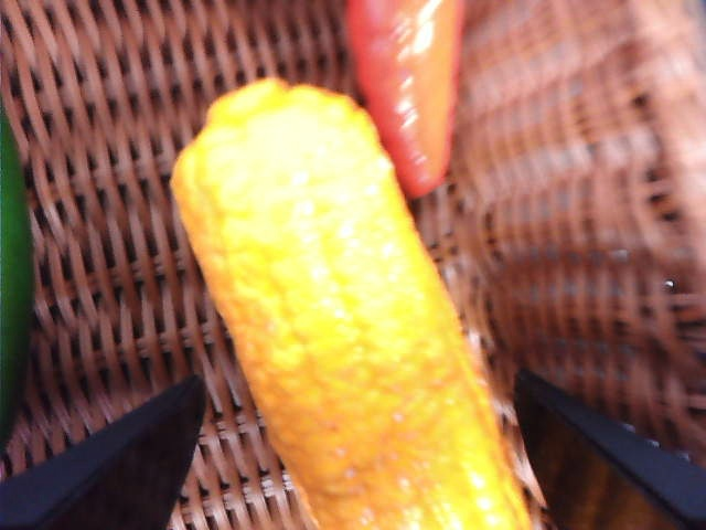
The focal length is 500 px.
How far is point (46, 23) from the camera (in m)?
0.129
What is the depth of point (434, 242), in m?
0.142
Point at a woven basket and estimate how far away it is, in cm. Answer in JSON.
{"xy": [551, 222], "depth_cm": 11.6}
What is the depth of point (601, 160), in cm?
10.3
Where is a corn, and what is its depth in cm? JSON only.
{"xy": [341, 332], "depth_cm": 9.1}
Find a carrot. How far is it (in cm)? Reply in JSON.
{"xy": [409, 77], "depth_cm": 11.4}
